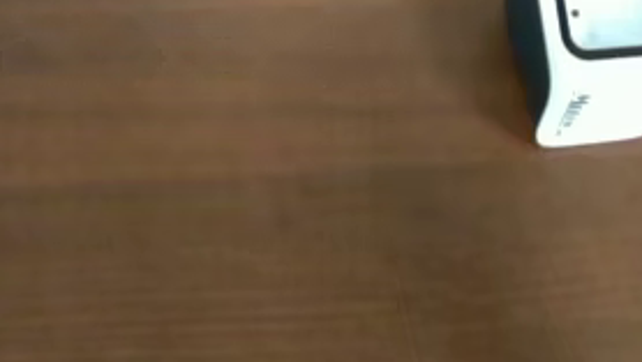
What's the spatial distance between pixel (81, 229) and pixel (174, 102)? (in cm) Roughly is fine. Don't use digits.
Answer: ten centimetres
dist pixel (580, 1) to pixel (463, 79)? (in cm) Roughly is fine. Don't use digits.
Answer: nine centimetres
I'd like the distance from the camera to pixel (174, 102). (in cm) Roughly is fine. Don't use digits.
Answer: forty-seven centimetres
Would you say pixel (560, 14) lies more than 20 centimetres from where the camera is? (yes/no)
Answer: yes
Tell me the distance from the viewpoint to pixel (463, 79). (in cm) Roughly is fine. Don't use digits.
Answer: forty-nine centimetres
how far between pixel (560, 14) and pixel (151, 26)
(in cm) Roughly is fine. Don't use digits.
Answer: twenty-five centimetres
